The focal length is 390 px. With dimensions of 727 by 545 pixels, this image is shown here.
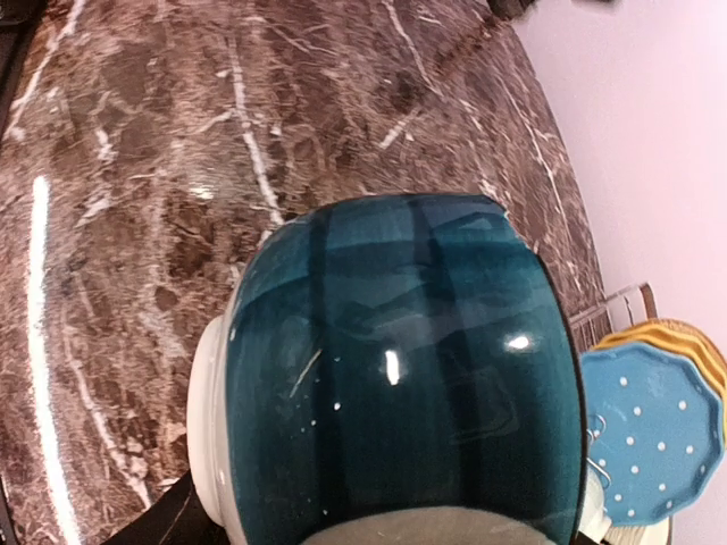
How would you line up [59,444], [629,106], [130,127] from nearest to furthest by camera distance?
[59,444]
[130,127]
[629,106]

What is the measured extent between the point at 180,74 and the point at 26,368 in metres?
0.245

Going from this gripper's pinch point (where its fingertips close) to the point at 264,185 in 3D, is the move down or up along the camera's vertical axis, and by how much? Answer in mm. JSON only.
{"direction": "up", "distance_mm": 118}

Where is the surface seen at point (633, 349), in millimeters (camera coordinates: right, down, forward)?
(246, 66, 276)

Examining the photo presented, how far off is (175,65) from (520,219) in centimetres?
39.5

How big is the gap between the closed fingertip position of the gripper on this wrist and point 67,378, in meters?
0.198

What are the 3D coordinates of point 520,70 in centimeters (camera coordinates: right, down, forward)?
(28.0, -33.8, 54.8)

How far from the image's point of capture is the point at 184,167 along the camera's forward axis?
255 mm

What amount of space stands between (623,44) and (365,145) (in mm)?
513

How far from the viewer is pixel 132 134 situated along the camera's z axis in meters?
0.239

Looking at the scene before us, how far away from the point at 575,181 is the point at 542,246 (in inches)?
7.60

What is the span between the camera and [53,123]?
0.210 meters

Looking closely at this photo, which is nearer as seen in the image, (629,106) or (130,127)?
(130,127)

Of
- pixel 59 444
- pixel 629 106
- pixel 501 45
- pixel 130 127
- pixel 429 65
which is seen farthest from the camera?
pixel 501 45

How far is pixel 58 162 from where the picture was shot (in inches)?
8.21

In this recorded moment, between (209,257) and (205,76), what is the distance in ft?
0.510

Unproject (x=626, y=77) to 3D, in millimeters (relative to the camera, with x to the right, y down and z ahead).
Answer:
(437, -313, 460)

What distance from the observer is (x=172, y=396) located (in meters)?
0.217

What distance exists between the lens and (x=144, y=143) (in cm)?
24.3

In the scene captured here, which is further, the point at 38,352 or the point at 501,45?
the point at 501,45

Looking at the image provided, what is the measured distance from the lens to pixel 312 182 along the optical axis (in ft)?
0.997

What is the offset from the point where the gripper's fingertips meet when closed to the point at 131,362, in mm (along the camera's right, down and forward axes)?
(-137, 3, 117)

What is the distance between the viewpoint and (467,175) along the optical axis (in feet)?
1.307

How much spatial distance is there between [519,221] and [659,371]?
0.763 ft

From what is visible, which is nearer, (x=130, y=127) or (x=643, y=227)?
(x=130, y=127)

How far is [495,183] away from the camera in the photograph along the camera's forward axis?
422 mm

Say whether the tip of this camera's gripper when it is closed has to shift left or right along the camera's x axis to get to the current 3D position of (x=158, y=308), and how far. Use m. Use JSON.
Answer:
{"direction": "left", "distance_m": 0.124}
